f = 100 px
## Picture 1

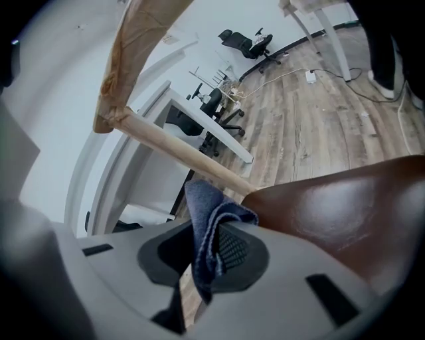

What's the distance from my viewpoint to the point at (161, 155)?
129.5 centimetres
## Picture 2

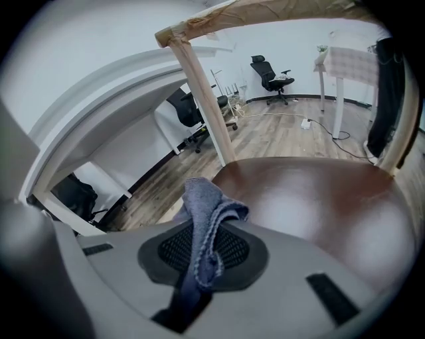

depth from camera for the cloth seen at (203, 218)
6.9 centimetres
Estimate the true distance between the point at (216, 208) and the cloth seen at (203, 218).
1.2 centimetres
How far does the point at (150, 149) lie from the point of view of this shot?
122.6 centimetres
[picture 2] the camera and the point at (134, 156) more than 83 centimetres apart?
Yes
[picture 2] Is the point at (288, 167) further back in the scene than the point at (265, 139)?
No
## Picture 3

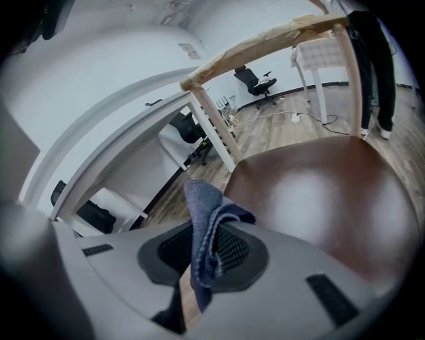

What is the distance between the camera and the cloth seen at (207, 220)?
6.9 centimetres
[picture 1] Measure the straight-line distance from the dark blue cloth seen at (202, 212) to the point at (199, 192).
1.8 centimetres
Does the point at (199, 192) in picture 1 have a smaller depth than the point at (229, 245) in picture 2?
No
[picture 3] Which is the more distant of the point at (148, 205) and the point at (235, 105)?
The point at (235, 105)
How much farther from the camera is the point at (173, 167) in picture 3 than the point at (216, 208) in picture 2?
143.6 centimetres
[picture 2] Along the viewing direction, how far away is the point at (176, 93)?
106.8 centimetres
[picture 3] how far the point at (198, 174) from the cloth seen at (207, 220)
117.9 centimetres
